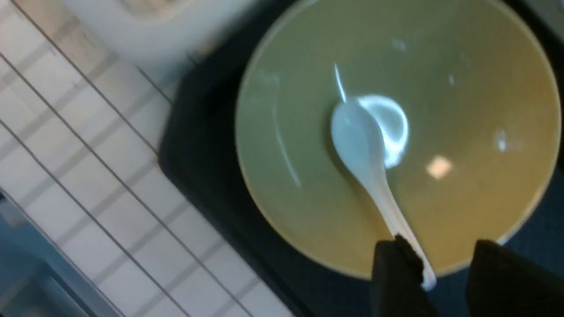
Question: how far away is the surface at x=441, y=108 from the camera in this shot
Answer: 0.303 m

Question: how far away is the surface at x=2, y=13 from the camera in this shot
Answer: 0.326 m

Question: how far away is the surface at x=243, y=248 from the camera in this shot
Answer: 0.333 m

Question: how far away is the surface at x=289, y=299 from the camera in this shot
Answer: 0.336 m

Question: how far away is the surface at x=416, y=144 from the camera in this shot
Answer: 0.316 m

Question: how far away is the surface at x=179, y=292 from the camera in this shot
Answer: 0.334 m

